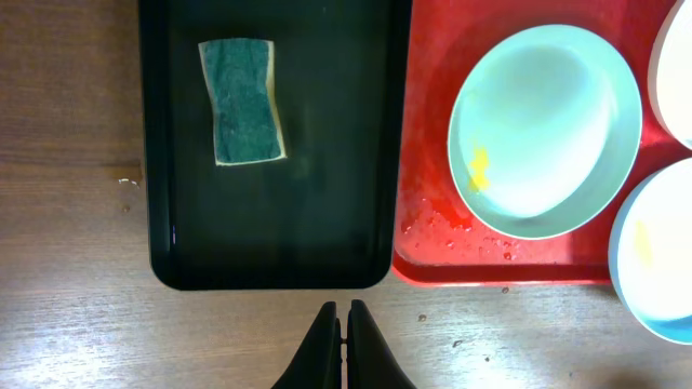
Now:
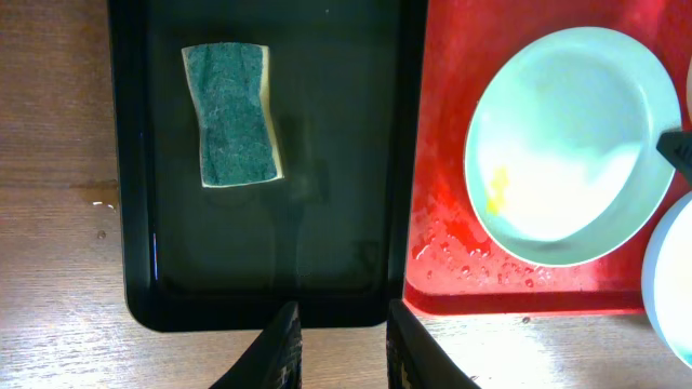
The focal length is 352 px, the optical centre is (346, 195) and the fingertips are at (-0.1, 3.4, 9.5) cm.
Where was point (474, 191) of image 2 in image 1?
[456, 171]
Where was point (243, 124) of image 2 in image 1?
[252, 109]
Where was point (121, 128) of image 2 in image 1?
[147, 111]
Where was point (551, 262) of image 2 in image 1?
[528, 235]
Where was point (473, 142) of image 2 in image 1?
[455, 127]
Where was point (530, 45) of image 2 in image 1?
[505, 41]
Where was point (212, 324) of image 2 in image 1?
[223, 285]
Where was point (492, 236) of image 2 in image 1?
[474, 212]
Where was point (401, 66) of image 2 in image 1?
[390, 60]
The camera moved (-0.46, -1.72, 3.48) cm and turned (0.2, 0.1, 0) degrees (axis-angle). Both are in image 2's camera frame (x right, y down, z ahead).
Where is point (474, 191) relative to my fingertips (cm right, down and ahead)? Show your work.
Match in image 1: (456, 171)
Lens distortion: small
Corrected for the turn = (456, 171) rotated by (-0.2, -0.1, 0) degrees = (455, 172)
Shift in x = 455 - 474 = -19 px
Pixels from centre = 455 - 346 = 109 px
Depth = (focal length * move right - pixels from centre * move ahead) / shift = (352 * (-0.46) - 109 * 3.48) / (-19) = (-161.92 - 379.32) / (-19) = -541.24 / (-19) = 28.5 cm
Right of the camera = (x - centre x) * depth / focal length = (474 - 346) * 28.5 / 352 = 10.4 cm
Down from the camera = (y - centre y) * depth / focal length = (191 - 195) * 28.5 / 352 = -0.3 cm
Offset = (right, down, depth) - fingertips = (10.4, -0.3, 28.5) - (-0.1, 3.4, 9.5) = (10.5, -3.7, 19.0) cm
Would closing now pinch that exact spot? no
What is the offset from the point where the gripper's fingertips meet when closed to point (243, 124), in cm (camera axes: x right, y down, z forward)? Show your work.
Match in image 1: (252, 109)
Lens distortion: small
Corrected for the turn = (252, 109) rotated by (-0.2, -0.1, 0) degrees = (251, 110)
Shift in y = 110 - 124 = -14 px
Pixels from centre = 110 - 195 = -85 px
Depth = (focal length * move down - pixels from centre * move ahead) / shift = (352 * (-1.72) - (-85) * 3.48) / (-14) = (-605.44 - (-295.8)) / (-14) = -309.64 / (-14) = 22.1 cm
Right of the camera = (x - centre x) * depth / focal length = (243 - 346) * 22.1 / 352 = -6.5 cm
Down from the camera = (y - centre y) * depth / focal length = (124 - 195) * 22.1 / 352 = -4.5 cm
Offset = (right, down, depth) - fingertips = (-6.5, -4.5, 22.1) - (-0.1, 3.4, 9.5) = (-6.4, -7.9, 12.6) cm
Would closing now pinch that exact spot? no
